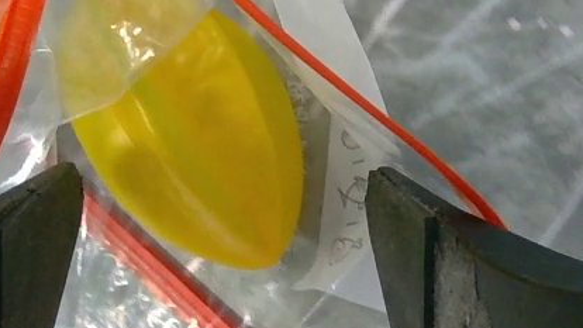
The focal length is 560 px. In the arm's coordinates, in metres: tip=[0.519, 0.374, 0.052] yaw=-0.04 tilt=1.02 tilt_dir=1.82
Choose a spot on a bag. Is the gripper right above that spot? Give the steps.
Bag: pixel (159, 3)
Going straight down, the gripper lands at: (234, 170)
Offset right in the picture ~ -0.020 m
Offset up in the picture ~ 0.046 m
Picture right, in the arm's axes = (cos(yaw), sin(yaw)) = (cos(-0.04), sin(-0.04)) = (0.999, -0.040)
Picture up, in the arm's axes = (-sin(yaw), cos(yaw)) = (0.040, 0.999)
Move = offset right * picture right + offset up * picture up = -0.020 * (0.999, -0.040) + 0.046 * (0.040, 0.999) = (-0.018, 0.047) m
New position = tip + move = (0.519, 0.374) + (-0.018, 0.047) = (0.501, 0.421) m
Distance to move = sqrt((-0.018)**2 + 0.047**2) = 0.050 m
Lined up (within 0.02 m)? 0.050 >= 0.02, so no
